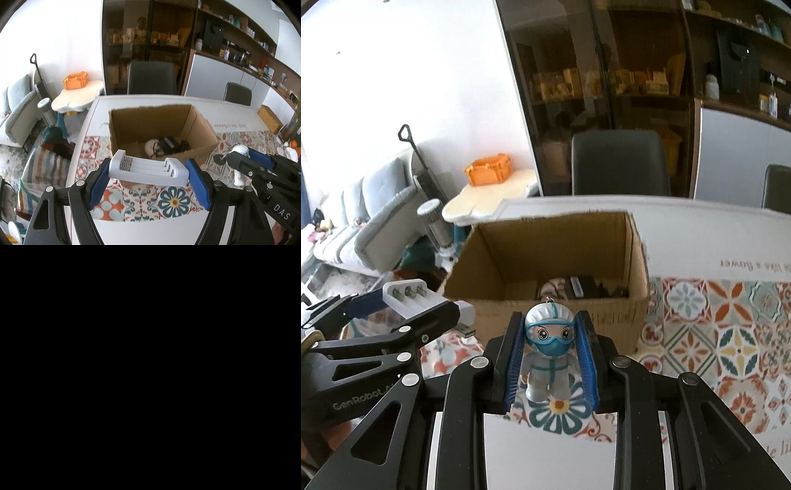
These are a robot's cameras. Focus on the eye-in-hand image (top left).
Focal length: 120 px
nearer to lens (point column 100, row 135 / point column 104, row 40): Point column 100, row 135
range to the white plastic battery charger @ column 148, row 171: 0.108 m
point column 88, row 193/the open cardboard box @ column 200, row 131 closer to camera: Point column 88, row 193
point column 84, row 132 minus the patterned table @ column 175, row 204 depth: 0.159 m
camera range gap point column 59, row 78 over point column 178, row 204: 0.991 m
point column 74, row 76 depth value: 1.214 m
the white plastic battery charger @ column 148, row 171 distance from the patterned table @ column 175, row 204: 0.239 m
